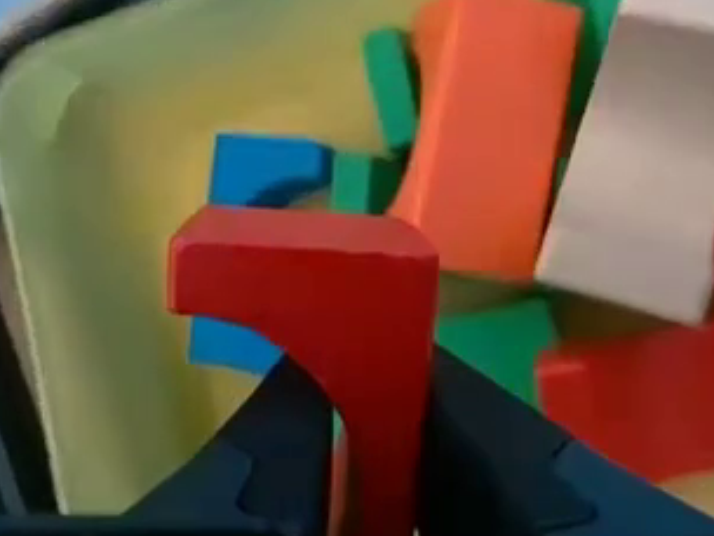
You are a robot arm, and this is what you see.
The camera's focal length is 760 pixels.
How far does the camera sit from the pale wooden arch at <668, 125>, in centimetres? 14.7 centimeters
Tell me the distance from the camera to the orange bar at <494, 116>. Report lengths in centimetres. 16.4 centimeters
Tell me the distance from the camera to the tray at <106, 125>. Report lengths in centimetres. 20.9 centimeters
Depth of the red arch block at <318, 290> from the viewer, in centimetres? 8.4 centimeters
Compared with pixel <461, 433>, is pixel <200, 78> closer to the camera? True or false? false
